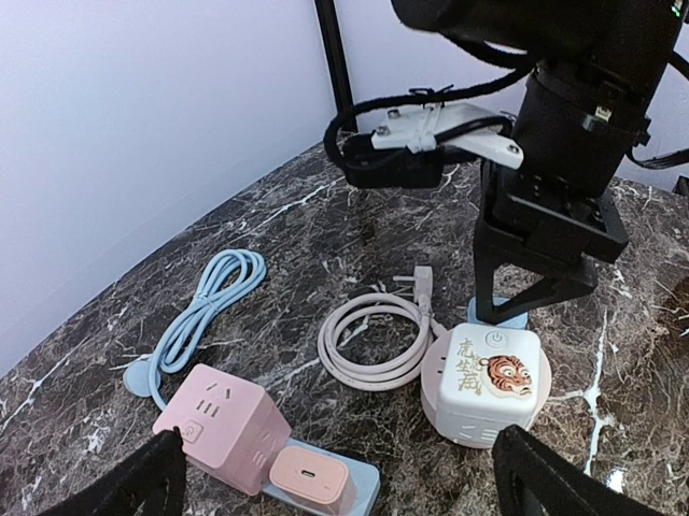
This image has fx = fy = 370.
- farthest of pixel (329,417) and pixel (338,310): pixel (338,310)
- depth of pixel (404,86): 717 millimetres
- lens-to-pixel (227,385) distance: 214 millimetres
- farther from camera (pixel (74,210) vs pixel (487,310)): pixel (74,210)
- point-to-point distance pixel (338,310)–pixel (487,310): 181 millimetres
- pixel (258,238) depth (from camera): 506 millimetres
